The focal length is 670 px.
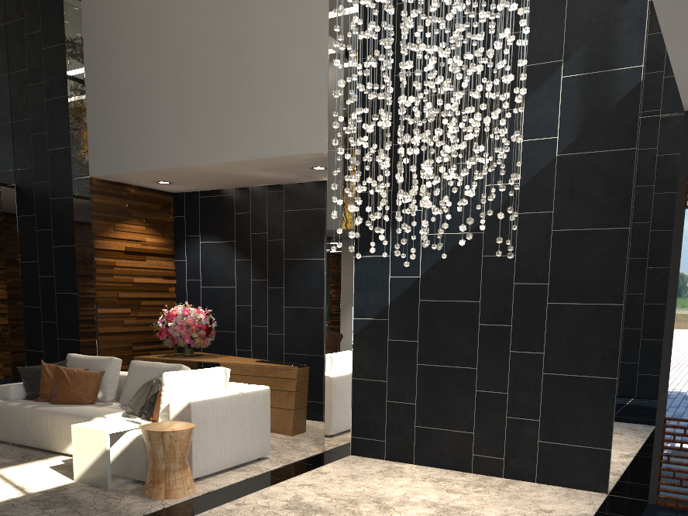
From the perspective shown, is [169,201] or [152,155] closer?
[152,155]

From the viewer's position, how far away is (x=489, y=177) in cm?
564

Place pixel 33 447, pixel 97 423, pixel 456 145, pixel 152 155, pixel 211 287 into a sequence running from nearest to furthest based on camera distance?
pixel 456 145 → pixel 97 423 → pixel 33 447 → pixel 152 155 → pixel 211 287

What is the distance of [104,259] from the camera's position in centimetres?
816

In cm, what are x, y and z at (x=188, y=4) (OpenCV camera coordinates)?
(-153, -244, 737)

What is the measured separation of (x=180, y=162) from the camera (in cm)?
736

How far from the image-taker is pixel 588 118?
5279mm

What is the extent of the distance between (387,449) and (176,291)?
4314 millimetres

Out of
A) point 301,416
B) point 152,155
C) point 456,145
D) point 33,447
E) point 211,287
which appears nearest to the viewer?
point 456,145

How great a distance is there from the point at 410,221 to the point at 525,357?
1540mm

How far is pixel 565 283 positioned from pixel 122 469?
12.4 ft

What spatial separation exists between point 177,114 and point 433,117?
402cm

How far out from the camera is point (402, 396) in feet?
19.3

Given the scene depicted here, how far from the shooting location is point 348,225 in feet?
20.6

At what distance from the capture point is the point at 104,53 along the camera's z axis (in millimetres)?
7978

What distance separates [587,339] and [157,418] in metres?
3.54

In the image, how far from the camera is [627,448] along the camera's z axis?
490 cm

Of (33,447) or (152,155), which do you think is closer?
(33,447)

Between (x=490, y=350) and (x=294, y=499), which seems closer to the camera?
(x=294, y=499)

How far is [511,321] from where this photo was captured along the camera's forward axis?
5.45 metres

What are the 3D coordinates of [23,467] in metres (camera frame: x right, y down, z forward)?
(-2.74, 1.76, 5.50)

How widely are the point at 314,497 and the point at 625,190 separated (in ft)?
10.6

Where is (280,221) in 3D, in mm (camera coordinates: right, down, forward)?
(-761, -406, 8275)
